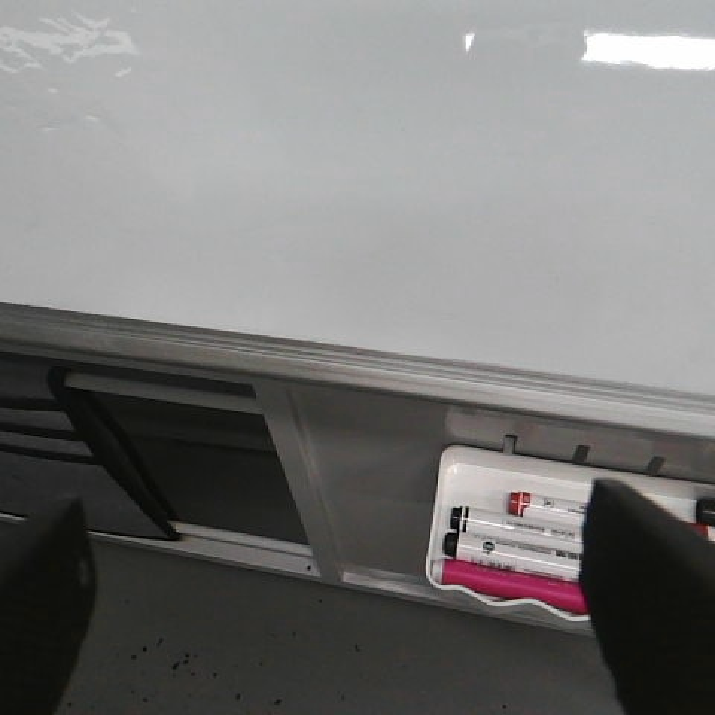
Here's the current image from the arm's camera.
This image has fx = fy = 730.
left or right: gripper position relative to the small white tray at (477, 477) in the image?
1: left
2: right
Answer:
1
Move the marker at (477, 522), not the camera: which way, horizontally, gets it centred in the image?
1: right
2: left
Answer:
2
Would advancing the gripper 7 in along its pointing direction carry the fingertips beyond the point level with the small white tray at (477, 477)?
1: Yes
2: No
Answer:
2
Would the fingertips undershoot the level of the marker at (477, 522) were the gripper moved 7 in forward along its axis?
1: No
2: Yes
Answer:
2
